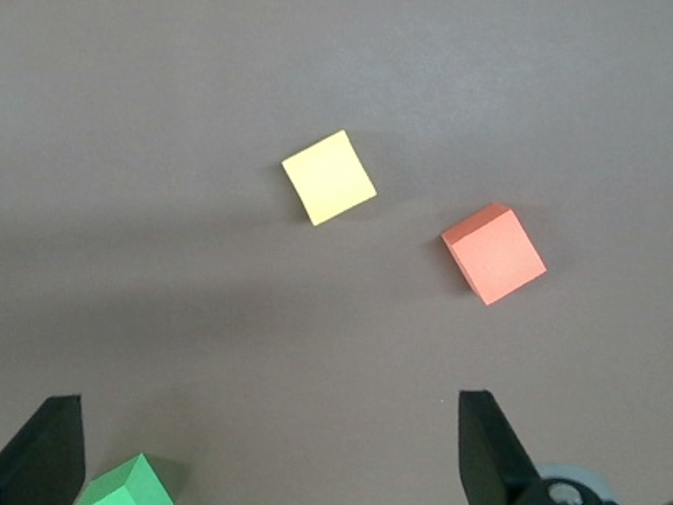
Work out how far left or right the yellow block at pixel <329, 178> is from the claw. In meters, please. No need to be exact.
right 0.03 m
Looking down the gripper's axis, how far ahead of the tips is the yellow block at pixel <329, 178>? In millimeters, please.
around 381 mm
